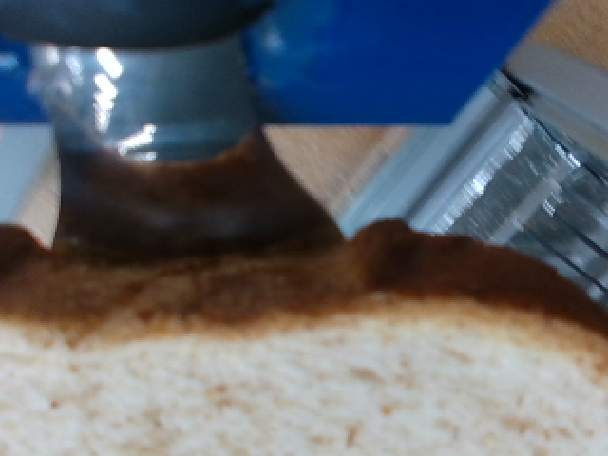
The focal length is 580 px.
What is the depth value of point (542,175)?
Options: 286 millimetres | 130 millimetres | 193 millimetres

286 millimetres

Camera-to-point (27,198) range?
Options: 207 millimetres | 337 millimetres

337 millimetres

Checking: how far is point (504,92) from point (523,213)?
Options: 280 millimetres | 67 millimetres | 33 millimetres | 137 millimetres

67 millimetres

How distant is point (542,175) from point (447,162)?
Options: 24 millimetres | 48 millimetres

48 millimetres

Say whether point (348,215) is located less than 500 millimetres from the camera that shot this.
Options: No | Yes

Yes

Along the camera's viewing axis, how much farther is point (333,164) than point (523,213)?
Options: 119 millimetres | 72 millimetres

119 millimetres

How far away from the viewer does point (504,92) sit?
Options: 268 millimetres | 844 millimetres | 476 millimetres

268 millimetres

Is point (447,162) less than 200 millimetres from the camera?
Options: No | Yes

No

